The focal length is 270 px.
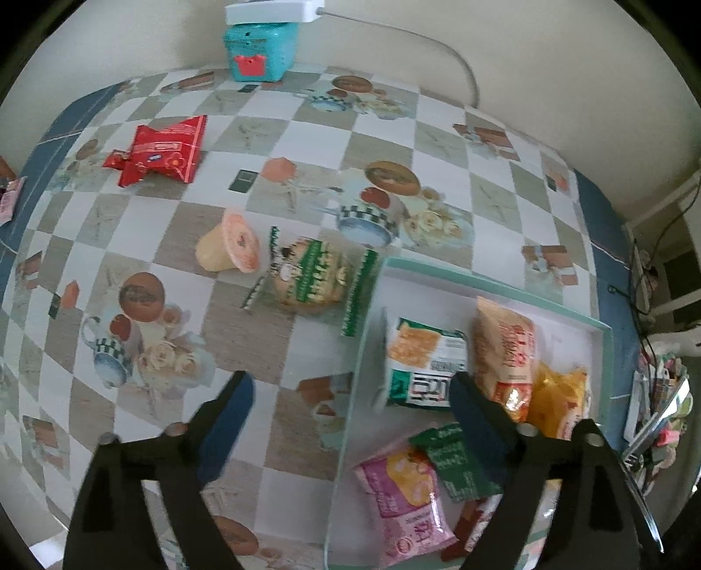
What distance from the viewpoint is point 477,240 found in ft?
0.73

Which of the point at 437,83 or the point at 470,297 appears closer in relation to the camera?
the point at 470,297

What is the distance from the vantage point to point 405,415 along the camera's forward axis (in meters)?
0.17

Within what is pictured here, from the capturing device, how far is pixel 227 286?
0.590 feet

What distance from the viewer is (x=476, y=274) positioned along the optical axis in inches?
8.37

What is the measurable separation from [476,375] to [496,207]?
173 millimetres

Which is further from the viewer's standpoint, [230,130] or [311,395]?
[230,130]

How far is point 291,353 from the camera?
0.17 metres

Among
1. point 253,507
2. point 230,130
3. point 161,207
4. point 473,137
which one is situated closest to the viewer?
point 253,507

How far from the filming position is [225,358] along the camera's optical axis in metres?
0.17

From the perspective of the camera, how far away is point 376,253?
192 mm

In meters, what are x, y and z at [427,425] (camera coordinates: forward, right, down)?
(0.173, 0.056, 0.089)

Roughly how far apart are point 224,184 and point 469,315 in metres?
0.23

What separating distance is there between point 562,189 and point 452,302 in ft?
0.97

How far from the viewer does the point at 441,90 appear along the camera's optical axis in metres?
0.28

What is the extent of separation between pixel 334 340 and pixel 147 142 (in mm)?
241

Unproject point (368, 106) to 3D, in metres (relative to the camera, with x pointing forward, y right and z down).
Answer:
(0.252, 0.022, -0.226)

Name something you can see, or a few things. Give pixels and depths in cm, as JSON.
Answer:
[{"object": "checked tablecloth", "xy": [307, 145], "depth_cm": 22.2}, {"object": "green-striped cake packet", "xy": [307, 276], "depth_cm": 16.9}, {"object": "jelly cup", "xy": [232, 241], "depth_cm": 15.3}, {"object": "green packet", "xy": [456, 461], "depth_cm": 13.4}, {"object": "red packet", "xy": [162, 149], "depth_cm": 16.7}]
